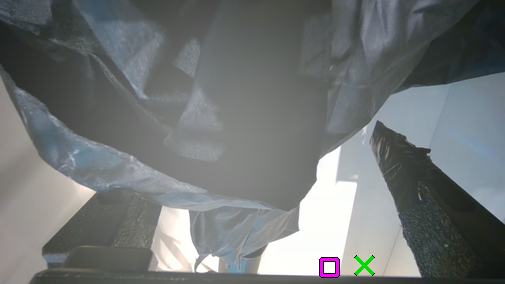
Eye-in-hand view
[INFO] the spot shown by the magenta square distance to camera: 9.6 in
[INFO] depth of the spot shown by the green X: 9.3 in
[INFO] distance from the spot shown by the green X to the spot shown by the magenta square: 1.2 in
